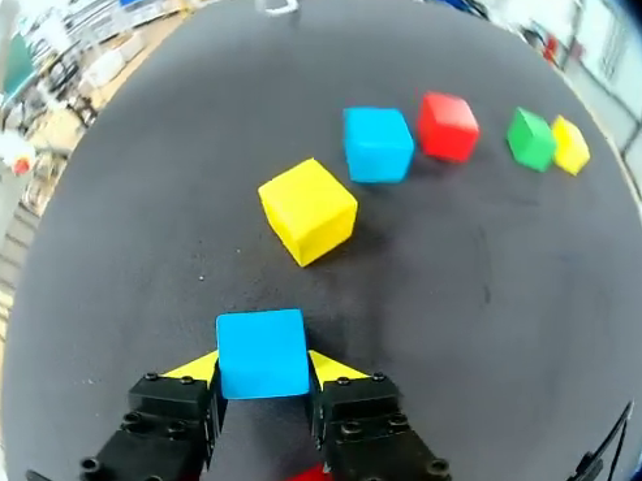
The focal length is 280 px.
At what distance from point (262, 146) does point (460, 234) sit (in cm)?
12.8

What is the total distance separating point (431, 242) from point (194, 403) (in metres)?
0.126

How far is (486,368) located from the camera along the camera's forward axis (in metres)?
0.106

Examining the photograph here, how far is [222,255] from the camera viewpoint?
0.131 metres

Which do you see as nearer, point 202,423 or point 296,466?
point 202,423

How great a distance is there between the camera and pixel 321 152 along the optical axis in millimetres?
161

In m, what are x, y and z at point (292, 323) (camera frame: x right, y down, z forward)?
(-0.009, 0.028, 0.091)

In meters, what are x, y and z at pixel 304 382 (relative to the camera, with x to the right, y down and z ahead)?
(-0.004, 0.047, 0.082)

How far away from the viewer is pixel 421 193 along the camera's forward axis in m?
0.148

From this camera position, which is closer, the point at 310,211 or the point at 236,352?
the point at 236,352

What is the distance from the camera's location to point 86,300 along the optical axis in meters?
0.118

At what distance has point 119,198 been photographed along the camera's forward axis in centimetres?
15.0

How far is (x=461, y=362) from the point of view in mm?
108

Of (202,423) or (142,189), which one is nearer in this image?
(202,423)

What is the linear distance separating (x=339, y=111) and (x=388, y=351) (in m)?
0.155

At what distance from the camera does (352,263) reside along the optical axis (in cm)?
13.0

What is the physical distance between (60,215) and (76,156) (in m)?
0.072

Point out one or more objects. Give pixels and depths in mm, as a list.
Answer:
- gripped blue cube [262, 351]: 85 mm
